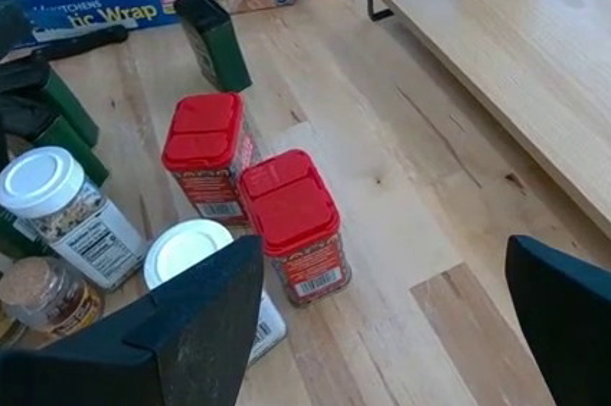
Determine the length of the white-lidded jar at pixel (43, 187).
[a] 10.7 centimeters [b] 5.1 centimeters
[a]
